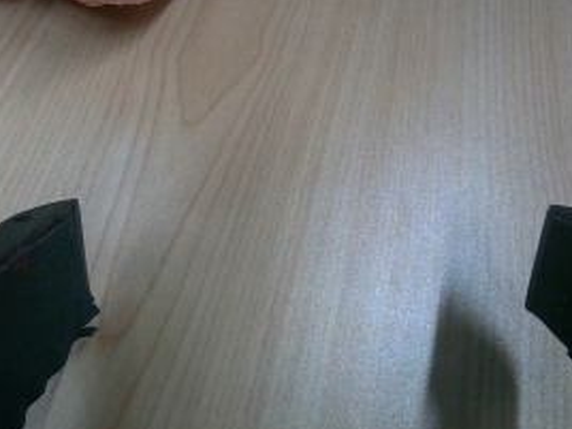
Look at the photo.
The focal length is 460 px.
Estimate how far from the lens the spot at <165, 321> is. Reply in plain English.
Close to 99 millimetres.

Identify whichever of the spot at <141, 417> and the spot at <425, 250> lies farther from the camera. Reply in plain English.
The spot at <425, 250> is further.

Does the gap between the lens and the spot at <455, 255> exceed 80 millimetres?
yes

What distance separates the spot at <415, 259> from the camera? Reply in plain English.
The spot at <415, 259> sits about 111 millimetres away.

I want to know how far the spot at <383, 237> is from the camera. Reply in plain English.
Looks like 113 millimetres.

please estimate depth for the spot at <506, 195>
Reply in plain English.
It's roughly 122 millimetres from the lens.

